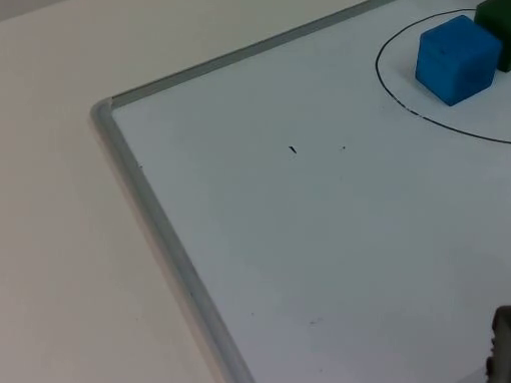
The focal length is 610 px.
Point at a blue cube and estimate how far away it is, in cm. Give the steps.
Pixel: (459, 53)
Endpoints: (422, 34), (489, 84)
Apparent size = √((489 − 422)² + (84 − 34)²) = 84 px
Real size ≈ 7.8 cm
Distance from the camera = focal length × real size / apparent size = 610 × 7.8 / 84 = 56.6 cm
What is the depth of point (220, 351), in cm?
41.0
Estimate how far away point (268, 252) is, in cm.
46.0
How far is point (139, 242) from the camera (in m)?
0.473
